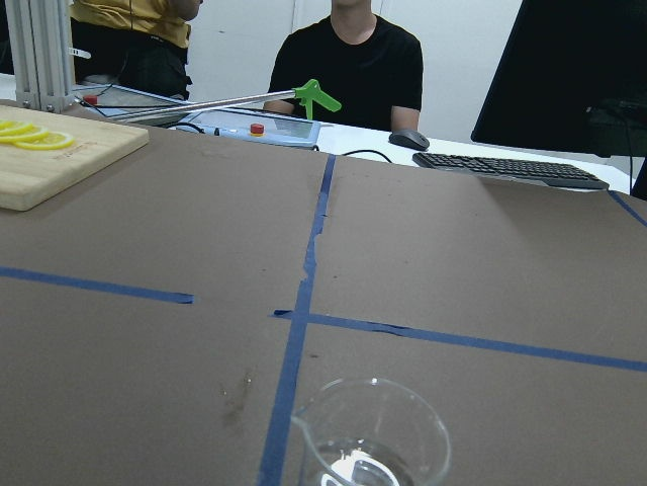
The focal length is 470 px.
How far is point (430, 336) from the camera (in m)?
0.311
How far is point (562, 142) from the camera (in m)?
0.745
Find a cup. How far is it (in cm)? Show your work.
Location: (371, 432)
Opposite edges: (301, 431), (446, 431)
Size in the image = 446 - 301 = 145 px
Actual size ~ 7.6 cm
Depth = focal length * actual size / size in the image = 470 * 7.6 / 145 = 24.6 cm
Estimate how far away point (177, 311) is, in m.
0.296
